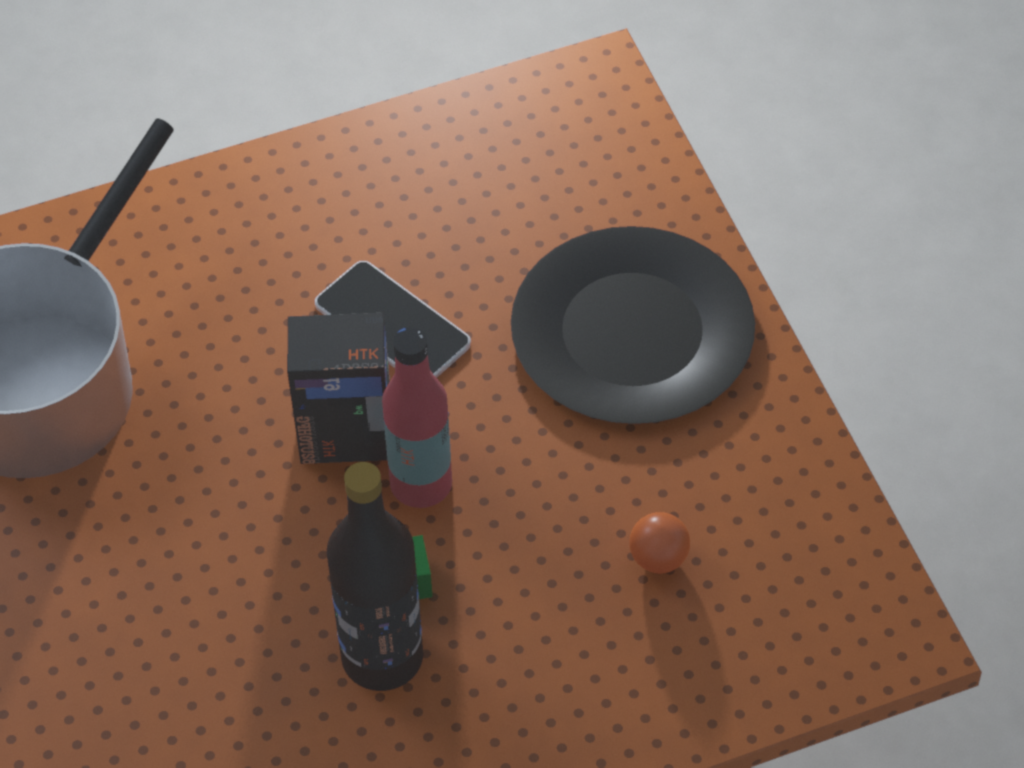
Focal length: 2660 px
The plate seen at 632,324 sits 2.65 m from the camera.
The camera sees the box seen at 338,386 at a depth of 2.46 m.
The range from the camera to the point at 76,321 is 2.67 m.
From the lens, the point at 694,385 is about 2.60 m away.
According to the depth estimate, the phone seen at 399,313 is 2.66 m from the camera.
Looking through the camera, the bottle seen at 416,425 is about 2.42 m away.
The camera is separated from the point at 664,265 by 2.69 m.
